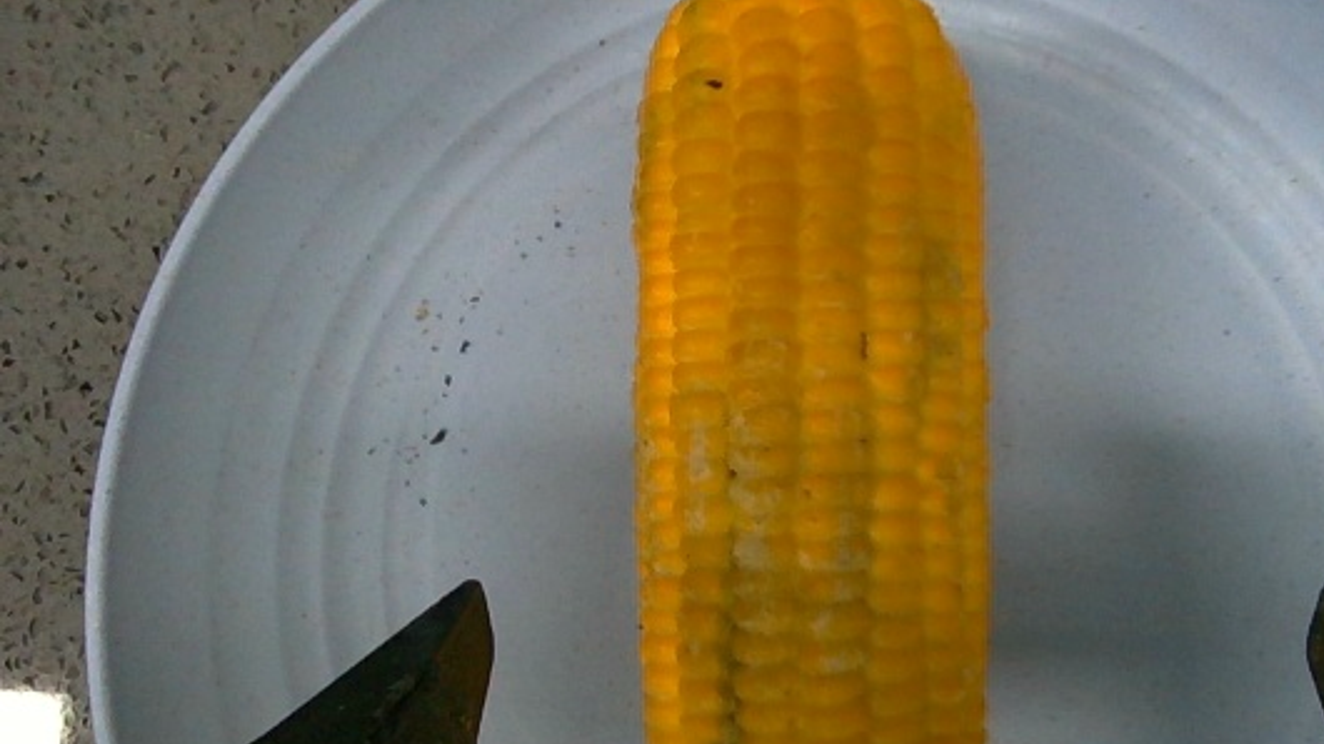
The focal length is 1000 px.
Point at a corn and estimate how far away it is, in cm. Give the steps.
Location: (808, 195)
Edge pixels: (638, 469), (985, 469)
Size in the image = 985 - 638 = 347 px
Actual size ≈ 4.4 cm
Distance from the camera = focal length · actual size / size in the image = 1000 · 4.4 / 347 = 12.7 cm
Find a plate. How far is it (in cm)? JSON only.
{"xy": [1295, 333], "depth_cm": 16.3}
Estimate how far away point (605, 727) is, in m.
0.156
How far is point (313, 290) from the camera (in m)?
0.154
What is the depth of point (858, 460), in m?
0.117
